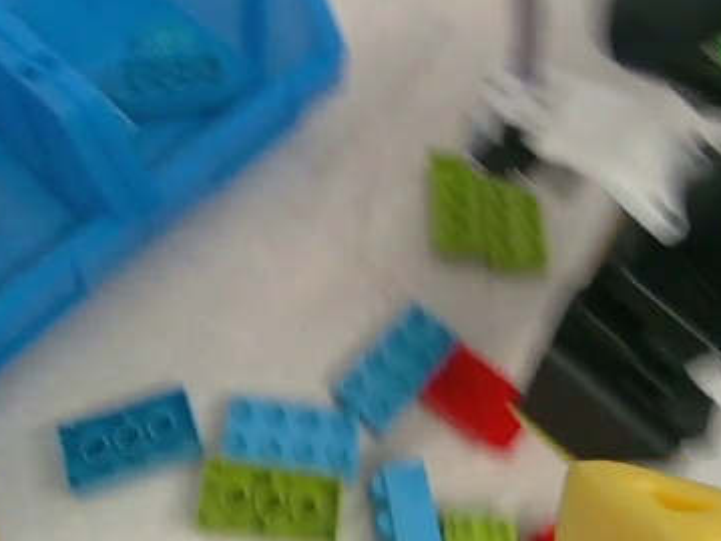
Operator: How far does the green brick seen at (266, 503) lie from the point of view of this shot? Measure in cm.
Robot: 36.3 cm from the camera.
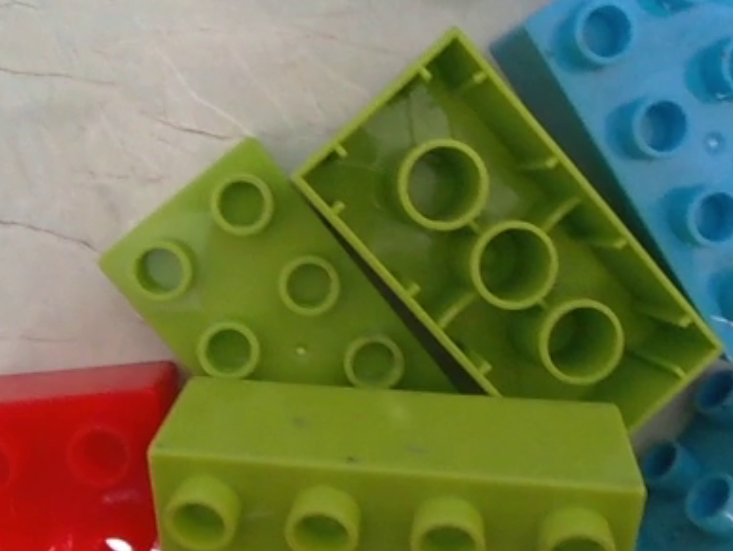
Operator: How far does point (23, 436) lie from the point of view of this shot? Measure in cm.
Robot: 10.6 cm from the camera.
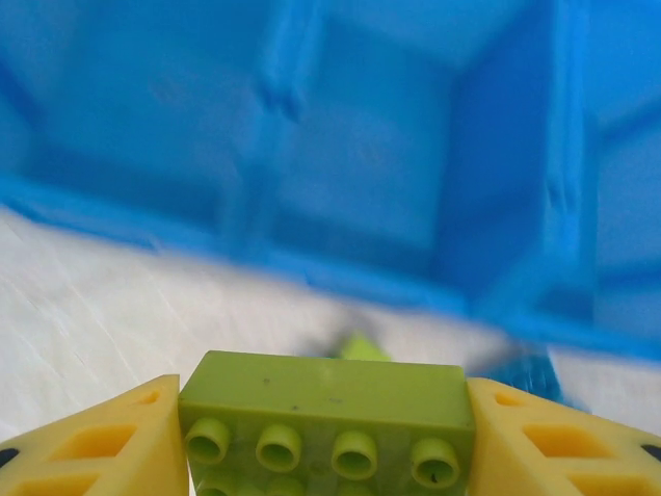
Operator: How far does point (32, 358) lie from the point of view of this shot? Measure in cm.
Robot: 22.9 cm from the camera.
